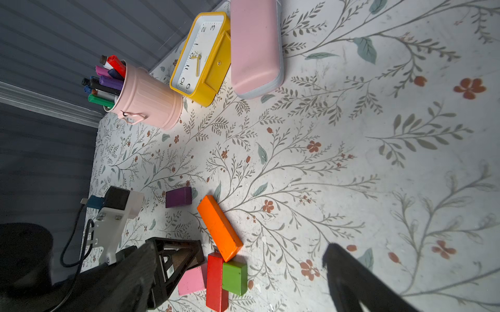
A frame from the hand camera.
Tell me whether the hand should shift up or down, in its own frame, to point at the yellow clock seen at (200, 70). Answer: up
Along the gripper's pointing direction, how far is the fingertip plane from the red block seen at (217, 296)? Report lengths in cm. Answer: 6.5
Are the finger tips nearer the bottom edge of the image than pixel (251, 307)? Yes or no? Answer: no
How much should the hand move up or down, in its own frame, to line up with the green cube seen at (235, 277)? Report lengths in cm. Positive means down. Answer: 14.3
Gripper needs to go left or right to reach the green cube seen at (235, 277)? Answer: left
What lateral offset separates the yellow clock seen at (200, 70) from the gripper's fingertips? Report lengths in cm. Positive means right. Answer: -7.8
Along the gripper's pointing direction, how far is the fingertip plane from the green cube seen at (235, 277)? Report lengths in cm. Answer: 7.0
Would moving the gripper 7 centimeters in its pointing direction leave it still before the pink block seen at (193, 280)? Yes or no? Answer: yes
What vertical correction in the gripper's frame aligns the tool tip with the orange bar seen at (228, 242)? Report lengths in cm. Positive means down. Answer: 11.9
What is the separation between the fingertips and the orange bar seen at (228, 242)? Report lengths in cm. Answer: 15.6
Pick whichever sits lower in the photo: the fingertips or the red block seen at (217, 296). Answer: the red block seen at (217, 296)
